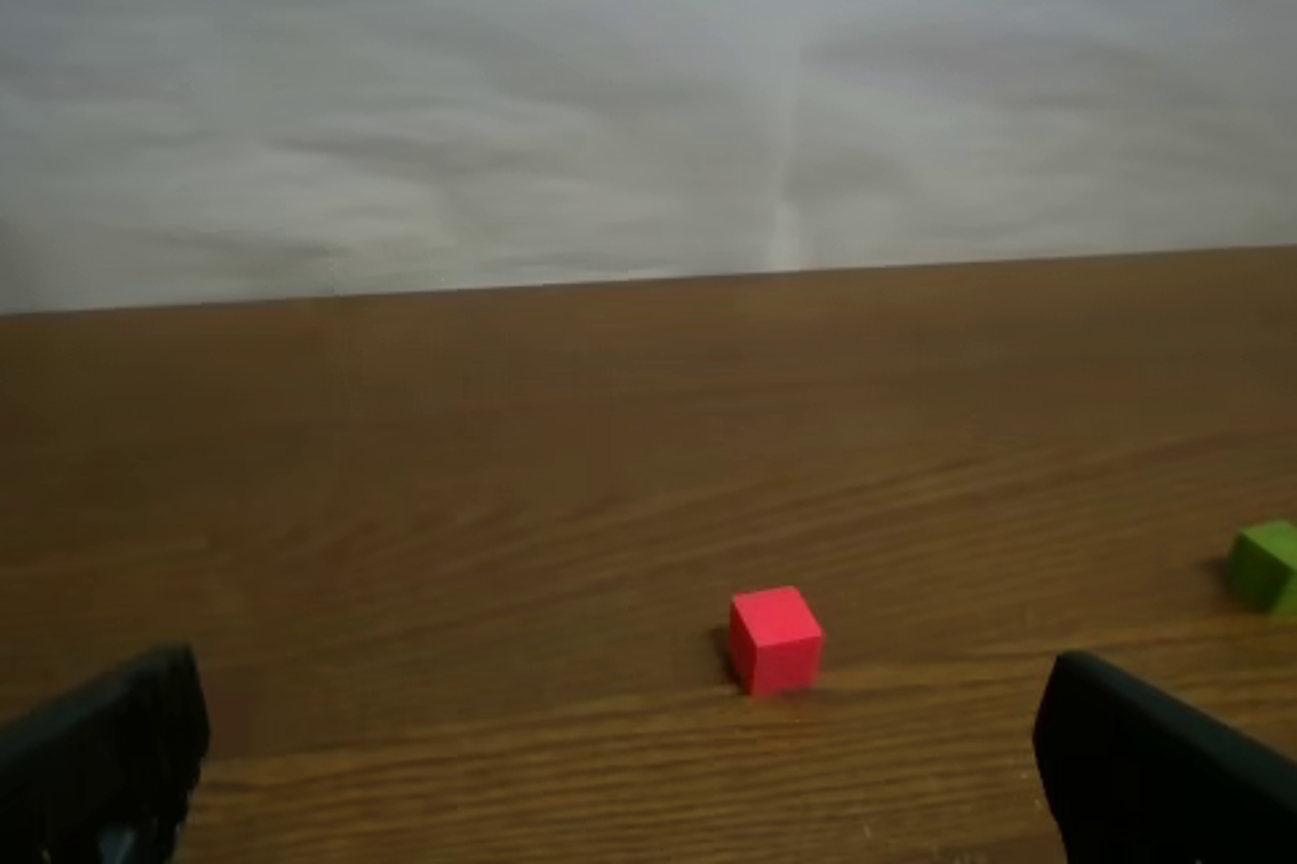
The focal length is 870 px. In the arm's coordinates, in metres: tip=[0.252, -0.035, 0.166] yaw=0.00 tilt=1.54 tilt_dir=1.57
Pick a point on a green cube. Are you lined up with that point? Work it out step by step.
Green cube: pixel (1284, 565)
Where the gripper would land if it went straight down: below the picture
Offset right in the picture ≈ 0.274 m
Offset up in the picture ≈ 0.213 m
Picture right, in the arm's axes = (cos(yaw), sin(yaw)) = (cos(0.00), sin(0.00)) = (1.000, 0.000)
Picture up, in the arm's axes = (-sin(yaw), cos(yaw)) = (0.000, 1.000)
Move = offset right * picture right + offset up * picture up = 0.274 * (1.000, 0.000) + 0.213 * (0.000, 1.000) = (0.274, 0.213) m
Target = tip + move = (0.252, -0.035) + (0.274, 0.213) = (0.526, 0.178) m
Length of the move = sqrt(0.274^2 + 0.213^2) = 0.347 m
Lined up (within 0.02 m)? 0.347 >= 0.02, so no
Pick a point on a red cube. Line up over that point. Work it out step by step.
Red cube: pixel (776, 643)
Where the gripper would land if it went straight down: below the picture
Offset right in the picture ≈ 0.058 m
Offset up in the picture ≈ 0.160 m
Picture right, in the arm's axes = (cos(yaw), sin(yaw)) = (cos(0.00), sin(0.00)) = (1.000, 0.000)
Picture up, in the arm's axes = (-sin(yaw), cos(yaw)) = (0.000, 1.000)
Move = offset right * picture right + offset up * picture up = 0.058 * (1.000, 0.000) + 0.160 * (0.000, 1.000) = (0.058, 0.160) m
Target = tip + move = (0.252, -0.035) + (0.058, 0.160) = (0.310, 0.125) m
Length of the move = sqrt(0.058^2 + 0.160^2) = 0.170 m
Already lined up (within 0.02 m)? 0.170 >= 0.02, so no
